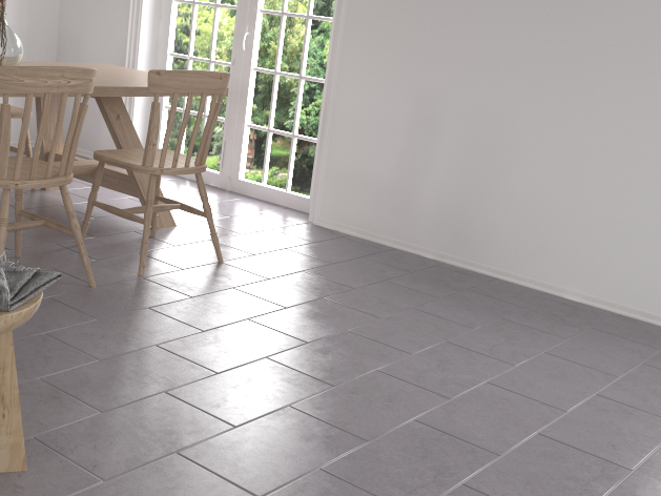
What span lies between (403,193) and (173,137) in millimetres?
1980

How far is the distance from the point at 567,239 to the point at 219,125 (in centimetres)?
251

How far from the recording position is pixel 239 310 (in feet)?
12.4

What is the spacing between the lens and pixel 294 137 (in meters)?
5.71

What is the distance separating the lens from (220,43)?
19.6ft

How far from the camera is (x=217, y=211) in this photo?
5.43 metres

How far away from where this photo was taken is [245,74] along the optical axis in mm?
5869

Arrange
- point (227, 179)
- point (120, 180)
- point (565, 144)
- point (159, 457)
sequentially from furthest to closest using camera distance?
point (227, 179) > point (120, 180) > point (565, 144) > point (159, 457)

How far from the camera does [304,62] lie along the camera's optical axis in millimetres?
5602

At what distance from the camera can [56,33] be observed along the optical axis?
6574 mm

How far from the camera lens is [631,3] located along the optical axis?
4.27 m

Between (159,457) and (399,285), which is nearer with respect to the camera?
(159,457)

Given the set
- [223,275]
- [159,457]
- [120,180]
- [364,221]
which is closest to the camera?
[159,457]

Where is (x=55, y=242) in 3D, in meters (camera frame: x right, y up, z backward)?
(-1.31, 0.03, -4.36)

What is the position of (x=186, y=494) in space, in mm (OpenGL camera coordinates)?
(-363, -620, -2337)

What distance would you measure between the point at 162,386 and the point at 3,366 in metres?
0.78

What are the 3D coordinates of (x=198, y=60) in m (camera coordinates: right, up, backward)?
(-0.88, 1.24, -6.09)

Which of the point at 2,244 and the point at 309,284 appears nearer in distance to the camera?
the point at 2,244

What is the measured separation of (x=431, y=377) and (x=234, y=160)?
3.02 metres

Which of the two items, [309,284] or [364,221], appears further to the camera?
[364,221]

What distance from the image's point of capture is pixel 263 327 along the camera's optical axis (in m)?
3.61

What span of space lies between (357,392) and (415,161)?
2.14 metres

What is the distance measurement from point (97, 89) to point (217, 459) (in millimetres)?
2330
